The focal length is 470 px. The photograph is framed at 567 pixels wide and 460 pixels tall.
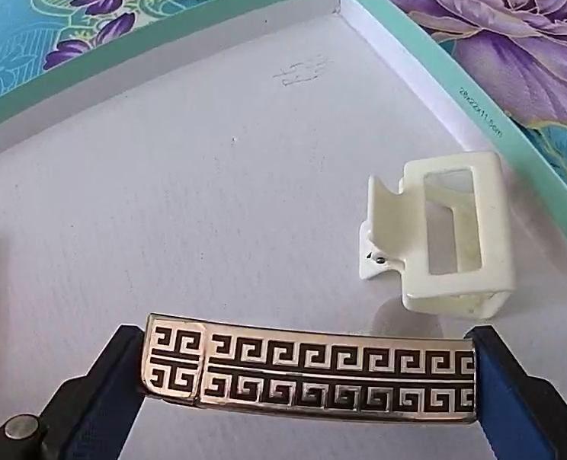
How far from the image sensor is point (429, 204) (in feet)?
0.480

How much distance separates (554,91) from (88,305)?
23.0 cm

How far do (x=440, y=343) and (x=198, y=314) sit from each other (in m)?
0.088

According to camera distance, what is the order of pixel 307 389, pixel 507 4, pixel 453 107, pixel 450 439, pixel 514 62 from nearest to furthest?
pixel 307 389
pixel 450 439
pixel 453 107
pixel 514 62
pixel 507 4

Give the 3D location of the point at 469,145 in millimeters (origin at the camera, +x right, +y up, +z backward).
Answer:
(77, 35, -181)

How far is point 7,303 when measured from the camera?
0.171 m

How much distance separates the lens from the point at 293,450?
13.7 cm

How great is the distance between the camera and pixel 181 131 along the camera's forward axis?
204 mm

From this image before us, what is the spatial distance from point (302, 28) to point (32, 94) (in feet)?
0.469

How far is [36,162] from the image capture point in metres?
0.205

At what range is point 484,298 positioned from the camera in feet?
0.441

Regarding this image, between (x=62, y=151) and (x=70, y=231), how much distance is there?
47mm

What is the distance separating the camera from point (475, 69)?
0.205 metres

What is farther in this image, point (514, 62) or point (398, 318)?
point (514, 62)

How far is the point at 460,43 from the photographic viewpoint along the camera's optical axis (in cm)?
21.6

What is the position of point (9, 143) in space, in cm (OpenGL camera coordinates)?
(-14.3, 4.3, -21.0)

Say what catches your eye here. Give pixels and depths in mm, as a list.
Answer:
- tray (304,193): 181 mm
- patterned clip (312,371): 103 mm

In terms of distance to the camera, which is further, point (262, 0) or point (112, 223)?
point (262, 0)
